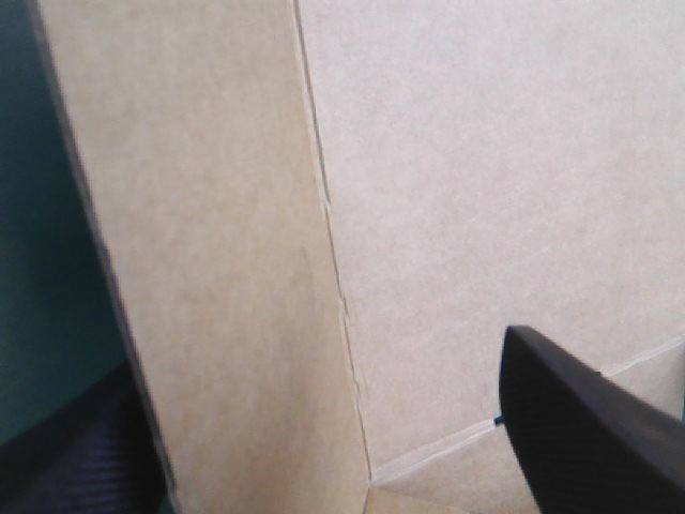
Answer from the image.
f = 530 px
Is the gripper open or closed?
It is open.
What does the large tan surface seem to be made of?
Cardboard.
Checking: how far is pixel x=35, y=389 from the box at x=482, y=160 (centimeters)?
16.1 cm
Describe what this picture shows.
A close-up view of the inside of a plain brown cardboard box, with two blurry dark gripper fingers at the bottom and a dark greenish area outside the box on the left.
